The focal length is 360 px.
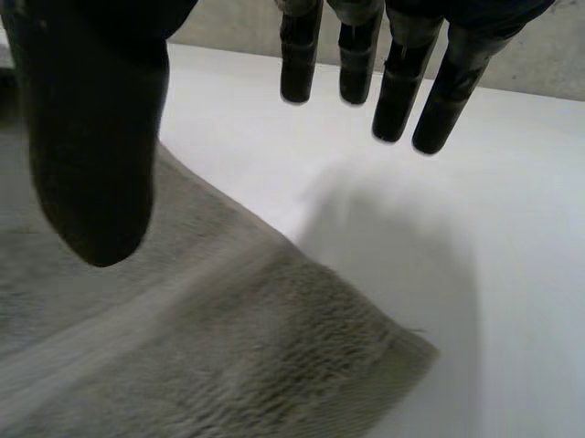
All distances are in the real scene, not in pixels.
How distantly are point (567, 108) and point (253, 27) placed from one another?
47.6cm

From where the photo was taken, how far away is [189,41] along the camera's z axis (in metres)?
0.66

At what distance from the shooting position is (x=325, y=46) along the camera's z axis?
57.2 centimetres

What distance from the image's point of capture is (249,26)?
1.986 feet

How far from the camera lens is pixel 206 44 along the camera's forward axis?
2.140ft

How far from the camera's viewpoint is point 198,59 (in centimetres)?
59.2

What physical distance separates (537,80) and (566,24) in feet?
0.23

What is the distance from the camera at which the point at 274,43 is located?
1.978 feet

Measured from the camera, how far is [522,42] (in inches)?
18.56

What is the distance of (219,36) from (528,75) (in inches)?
19.32

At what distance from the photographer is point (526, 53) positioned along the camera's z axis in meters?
0.48

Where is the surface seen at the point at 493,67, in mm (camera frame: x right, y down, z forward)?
(285, -208, 498)

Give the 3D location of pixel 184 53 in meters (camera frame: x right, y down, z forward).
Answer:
(-0.182, -0.282, 0.620)
